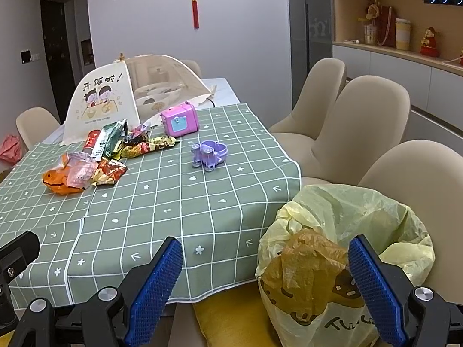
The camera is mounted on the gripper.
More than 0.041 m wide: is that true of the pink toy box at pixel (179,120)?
yes
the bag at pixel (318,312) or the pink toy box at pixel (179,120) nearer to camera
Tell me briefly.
The bag, I think.
